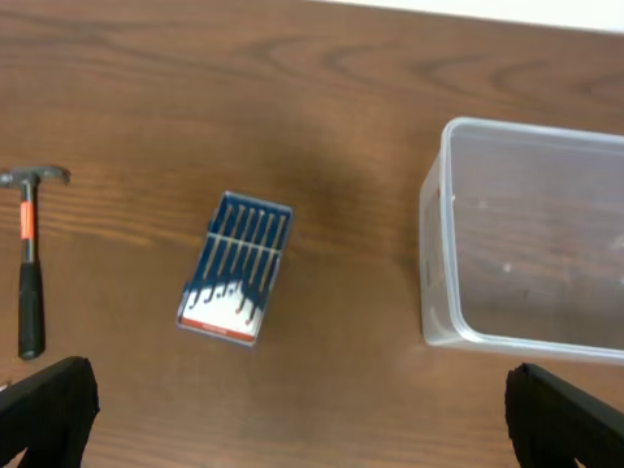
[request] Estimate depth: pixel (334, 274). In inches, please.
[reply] 15.4 in.
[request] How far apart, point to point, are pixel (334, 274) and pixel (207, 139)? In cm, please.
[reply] 19.3 cm.
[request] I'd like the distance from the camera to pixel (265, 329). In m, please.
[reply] 0.366 m.
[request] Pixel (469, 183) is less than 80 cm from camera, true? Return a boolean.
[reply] True
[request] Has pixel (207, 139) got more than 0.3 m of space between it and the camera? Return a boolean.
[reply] True
